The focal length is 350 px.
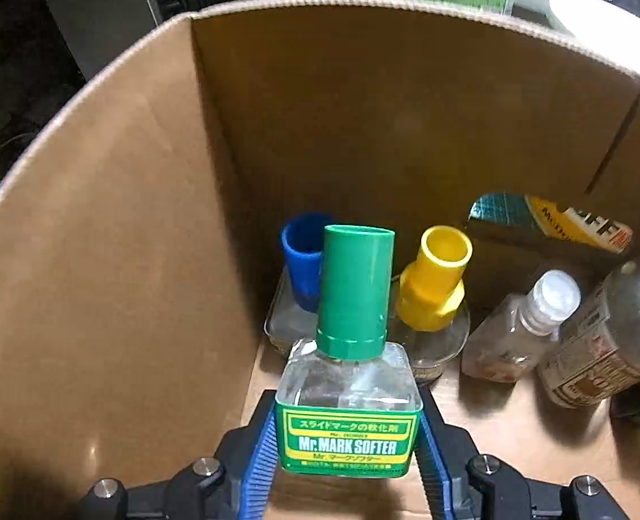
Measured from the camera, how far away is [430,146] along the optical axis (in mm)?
126

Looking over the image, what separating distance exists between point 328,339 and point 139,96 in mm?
95

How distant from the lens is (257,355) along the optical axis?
199mm

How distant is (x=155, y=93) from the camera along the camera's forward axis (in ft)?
0.31

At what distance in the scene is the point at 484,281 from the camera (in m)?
0.18

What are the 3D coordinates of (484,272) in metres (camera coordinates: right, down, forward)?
(0.086, 0.005, 0.170)

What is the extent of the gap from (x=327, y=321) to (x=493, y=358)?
10.4 centimetres

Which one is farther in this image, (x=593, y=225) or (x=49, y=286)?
(x=593, y=225)

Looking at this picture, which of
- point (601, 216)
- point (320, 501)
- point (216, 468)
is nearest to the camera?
point (216, 468)

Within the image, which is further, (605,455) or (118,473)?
(605,455)

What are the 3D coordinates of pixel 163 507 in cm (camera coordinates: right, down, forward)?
(-3.7, 5.3, 5.8)

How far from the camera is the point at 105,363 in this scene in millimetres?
88

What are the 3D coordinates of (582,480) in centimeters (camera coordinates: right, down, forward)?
(6.1, 4.9, 5.2)

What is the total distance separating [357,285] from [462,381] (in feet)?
0.40

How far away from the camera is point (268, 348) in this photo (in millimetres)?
201

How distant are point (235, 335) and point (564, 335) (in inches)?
6.82

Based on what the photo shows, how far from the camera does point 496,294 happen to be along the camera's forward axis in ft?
0.59

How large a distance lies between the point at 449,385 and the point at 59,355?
18.2 centimetres

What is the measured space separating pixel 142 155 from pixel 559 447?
0.24 meters

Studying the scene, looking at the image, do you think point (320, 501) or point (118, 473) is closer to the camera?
point (118, 473)

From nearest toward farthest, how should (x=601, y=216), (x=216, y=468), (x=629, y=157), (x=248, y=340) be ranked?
1. (x=216, y=468)
2. (x=629, y=157)
3. (x=601, y=216)
4. (x=248, y=340)

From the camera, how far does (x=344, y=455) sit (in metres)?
0.09

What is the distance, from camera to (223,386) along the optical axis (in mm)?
162
